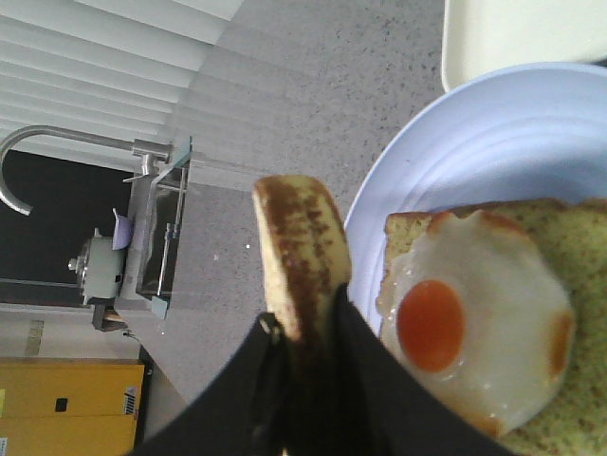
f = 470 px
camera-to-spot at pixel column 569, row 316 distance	0.147 meters
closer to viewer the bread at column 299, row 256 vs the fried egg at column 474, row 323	the bread
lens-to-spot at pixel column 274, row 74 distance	0.517 meters
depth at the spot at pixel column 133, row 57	1.003 meters
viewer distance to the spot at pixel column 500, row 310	0.163 meters
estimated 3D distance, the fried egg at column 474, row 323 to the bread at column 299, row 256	0.102 meters
